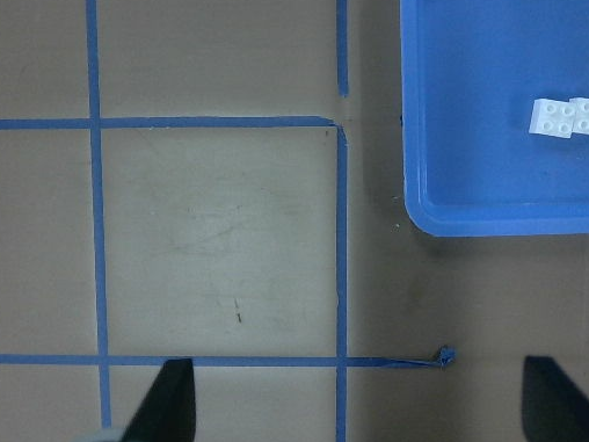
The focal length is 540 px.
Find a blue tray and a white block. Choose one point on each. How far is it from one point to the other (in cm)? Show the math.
Blue tray: pixel (516, 20), depth ≈ 50.4 cm
White block: pixel (552, 118), depth ≈ 49.1 cm
Difference in the image plane ≈ 9.8 cm
Depth difference = 50.4 − 49.1 = 1.3 cm
Distance = √(difference in the image plane² + depth difference²) = √(9.8² + 1.3²) = 9.9 cm
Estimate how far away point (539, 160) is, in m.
0.51
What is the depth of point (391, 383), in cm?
53.8
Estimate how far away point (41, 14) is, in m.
0.52
